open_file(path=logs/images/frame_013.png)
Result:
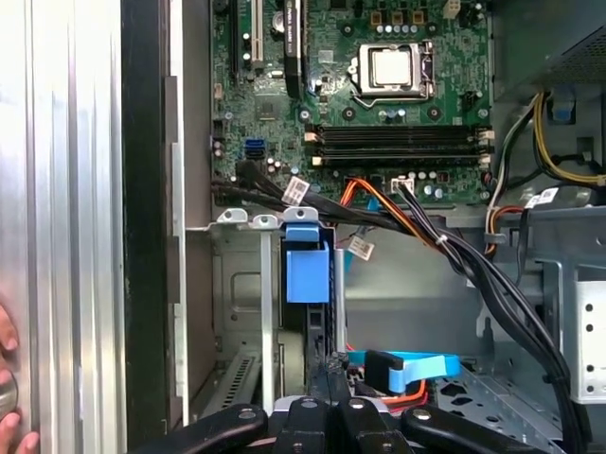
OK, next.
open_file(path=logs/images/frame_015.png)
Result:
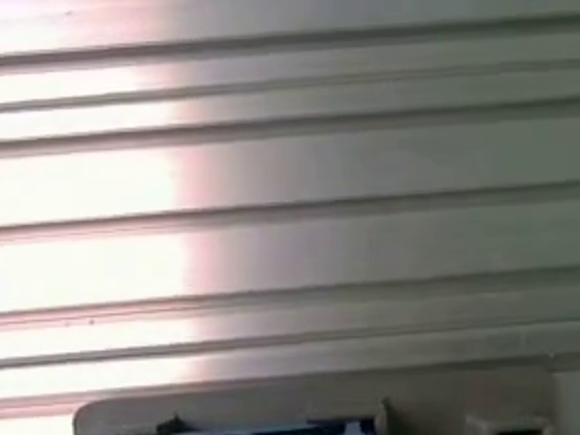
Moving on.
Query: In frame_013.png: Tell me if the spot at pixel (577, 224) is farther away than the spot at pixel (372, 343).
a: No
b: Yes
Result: a
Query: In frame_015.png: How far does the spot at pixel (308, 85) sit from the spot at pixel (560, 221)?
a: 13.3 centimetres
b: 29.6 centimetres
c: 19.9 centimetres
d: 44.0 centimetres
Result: a
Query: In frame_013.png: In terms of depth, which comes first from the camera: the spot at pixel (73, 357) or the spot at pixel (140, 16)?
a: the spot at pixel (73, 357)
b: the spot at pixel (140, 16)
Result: b
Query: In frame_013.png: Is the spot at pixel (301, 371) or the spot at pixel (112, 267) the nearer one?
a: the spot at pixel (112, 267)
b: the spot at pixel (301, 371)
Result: b
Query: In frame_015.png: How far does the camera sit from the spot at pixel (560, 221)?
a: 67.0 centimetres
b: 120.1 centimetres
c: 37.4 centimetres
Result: c
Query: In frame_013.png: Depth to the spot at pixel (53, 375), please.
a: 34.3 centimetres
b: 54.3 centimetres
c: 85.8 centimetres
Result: a
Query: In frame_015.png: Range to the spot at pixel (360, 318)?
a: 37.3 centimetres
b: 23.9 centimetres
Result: a
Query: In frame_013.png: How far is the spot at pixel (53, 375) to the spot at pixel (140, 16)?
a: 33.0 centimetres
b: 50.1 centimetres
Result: a
